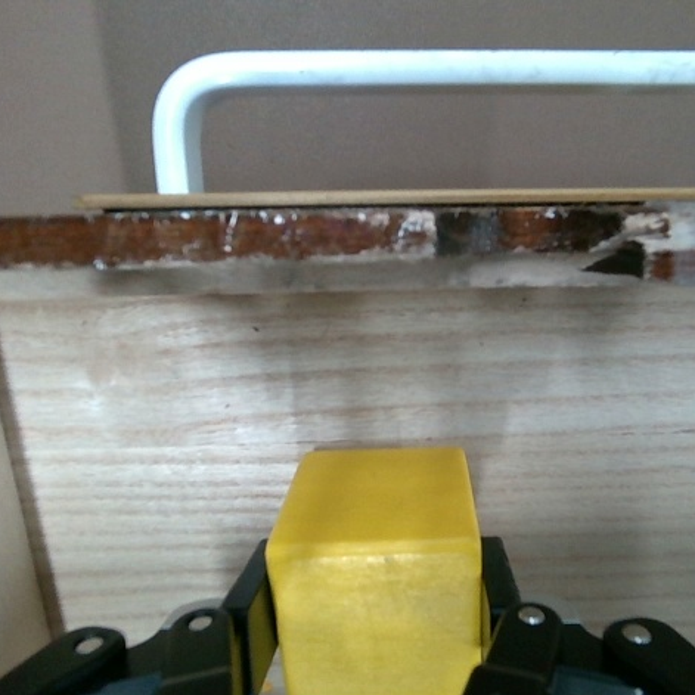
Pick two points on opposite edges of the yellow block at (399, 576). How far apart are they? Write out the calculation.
True span ≈ 4.8 cm
Edge pixels: (271, 580), (480, 575)
Apparent span = sqrt((480 - 271)^2 + (580 - 575)^2) = 209 px
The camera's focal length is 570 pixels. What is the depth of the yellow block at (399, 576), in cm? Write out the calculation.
Depth = focal length * true span / apparent span = 570 * 4.8 / 209 = 13.1 cm
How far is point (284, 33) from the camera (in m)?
0.246
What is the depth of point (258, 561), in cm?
14.1
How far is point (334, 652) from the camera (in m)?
0.135
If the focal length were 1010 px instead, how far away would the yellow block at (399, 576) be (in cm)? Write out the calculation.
Depth = focal length * true span / apparent span = 1010 * 4.8 / 209 = 23.2 cm
